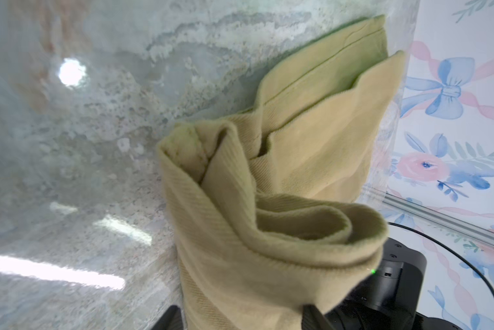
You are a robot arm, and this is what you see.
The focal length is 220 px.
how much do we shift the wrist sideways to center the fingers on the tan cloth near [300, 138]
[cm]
Something like 4.7 centimeters right.
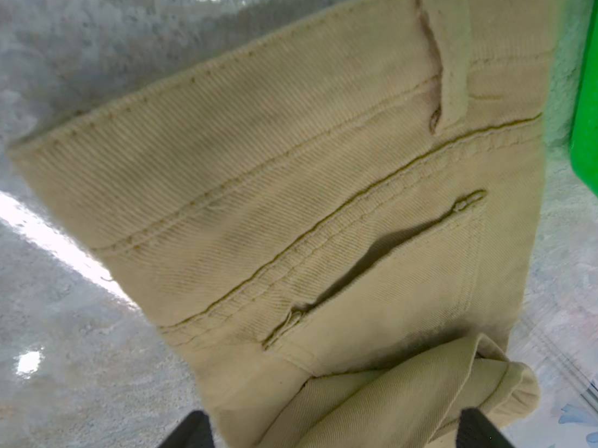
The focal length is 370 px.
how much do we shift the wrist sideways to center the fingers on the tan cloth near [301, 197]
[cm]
Something like 1.2 centimeters left.
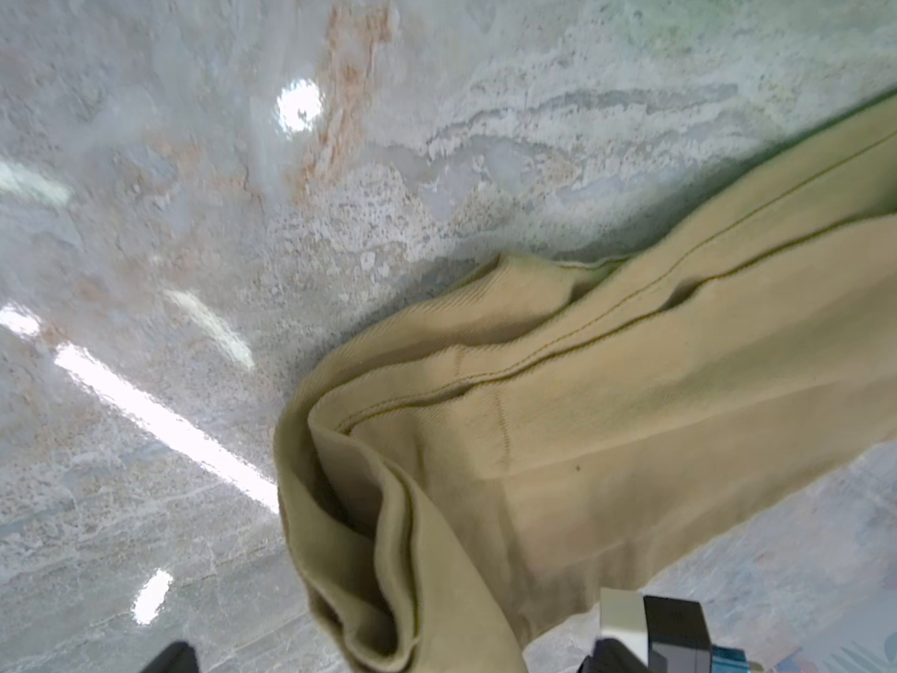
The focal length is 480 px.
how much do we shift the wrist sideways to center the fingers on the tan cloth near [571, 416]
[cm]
Something like 8.2 centimeters right.
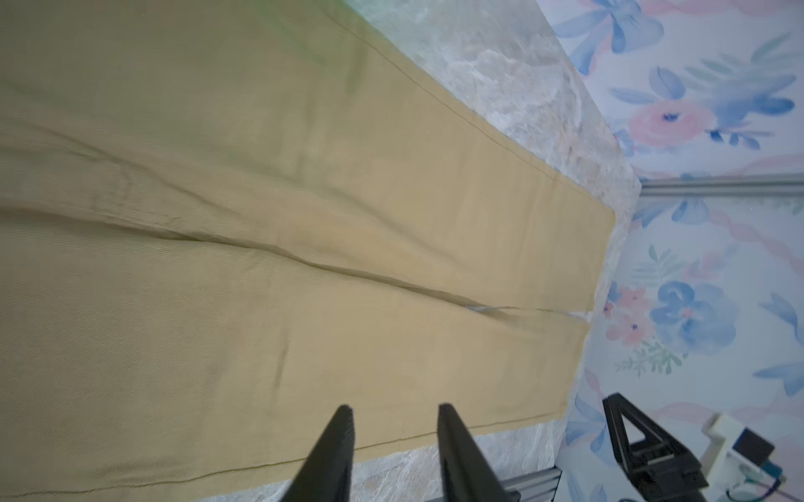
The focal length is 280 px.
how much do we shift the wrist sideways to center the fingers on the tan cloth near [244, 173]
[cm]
Something like 12.3 centimeters left.
